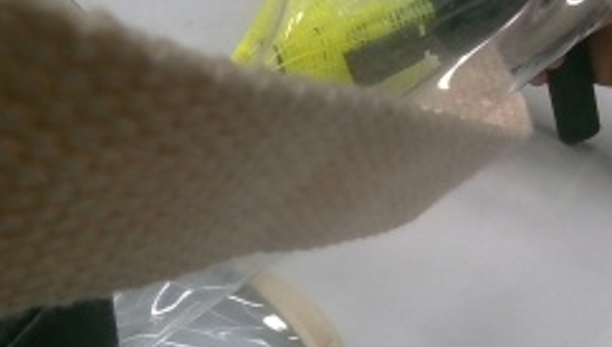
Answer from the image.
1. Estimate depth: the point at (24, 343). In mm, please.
The camera is separated from the point at (24, 343) by 65 millimeters.
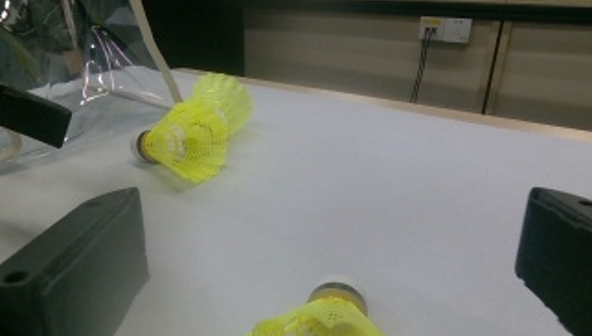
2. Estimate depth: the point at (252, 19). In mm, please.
The camera is separated from the point at (252, 19) by 1847 millimeters.
